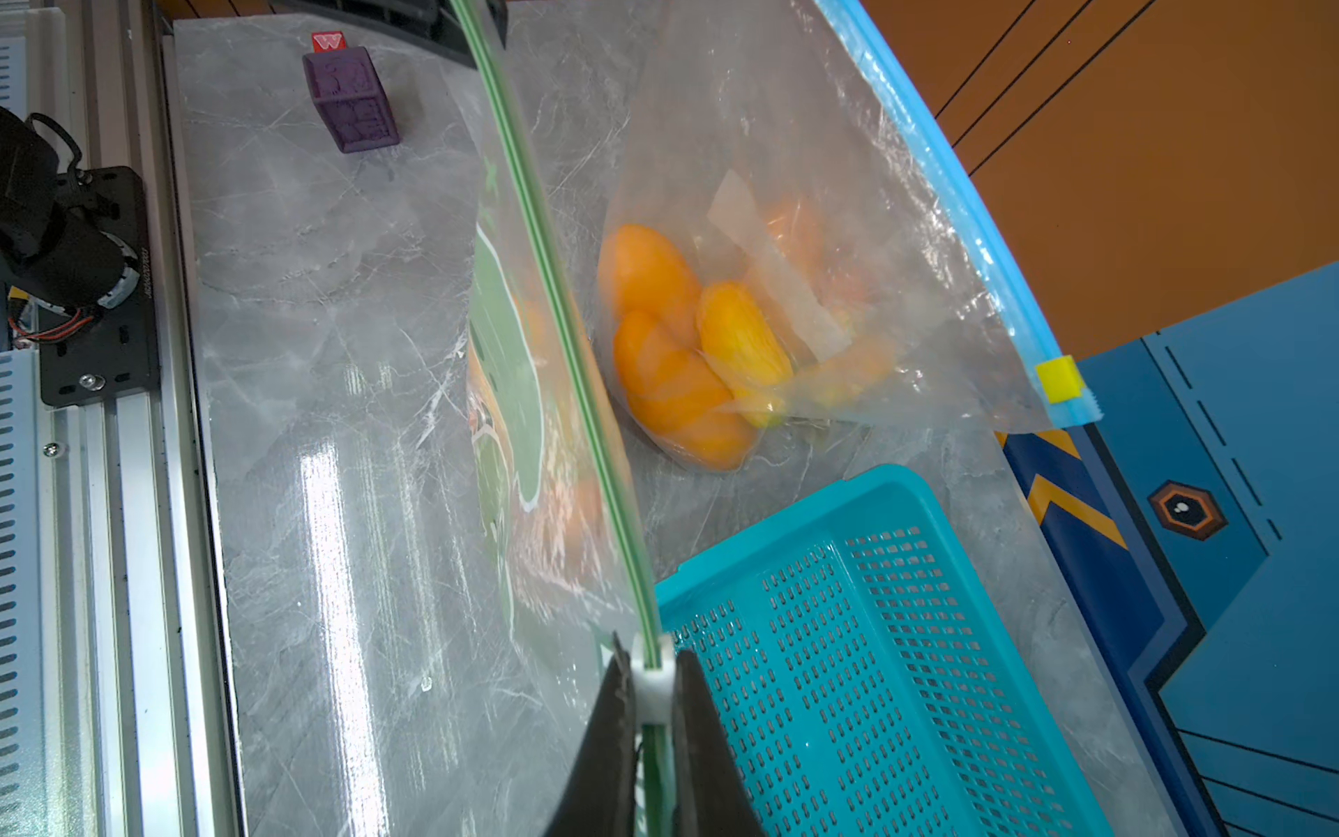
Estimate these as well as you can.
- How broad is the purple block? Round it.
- Something like 6cm.
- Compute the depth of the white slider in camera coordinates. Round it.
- It's 8cm away.
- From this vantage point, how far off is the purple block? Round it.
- Approximately 42cm.
